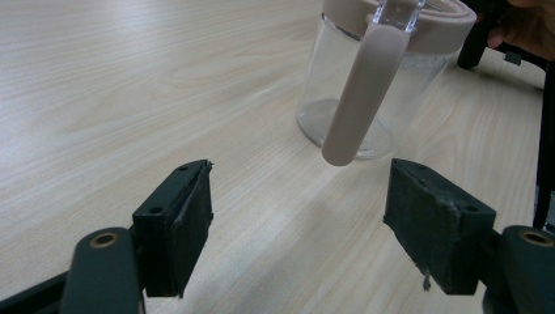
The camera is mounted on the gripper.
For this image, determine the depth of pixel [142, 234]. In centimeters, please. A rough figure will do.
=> 6 centimeters or so.
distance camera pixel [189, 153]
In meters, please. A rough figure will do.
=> About 0.17 meters.
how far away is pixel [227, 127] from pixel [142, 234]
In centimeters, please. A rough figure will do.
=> Estimated: 13 centimeters.
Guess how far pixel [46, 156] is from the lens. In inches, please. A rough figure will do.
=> 6 inches, roughly.
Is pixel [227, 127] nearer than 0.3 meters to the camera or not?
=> Yes
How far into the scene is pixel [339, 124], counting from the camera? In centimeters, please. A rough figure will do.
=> Pixel [339, 124] sits about 13 centimeters away.
